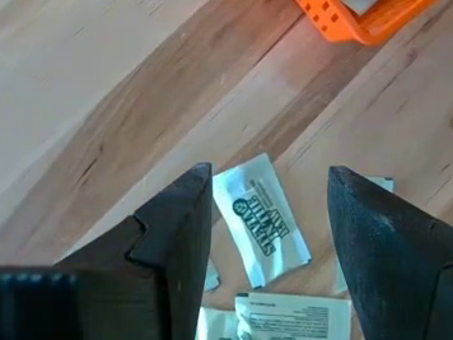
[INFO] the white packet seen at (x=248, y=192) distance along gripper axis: 9.4 cm.
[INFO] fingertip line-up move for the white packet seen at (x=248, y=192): Left by 0.5 cm, down by 5.6 cm.
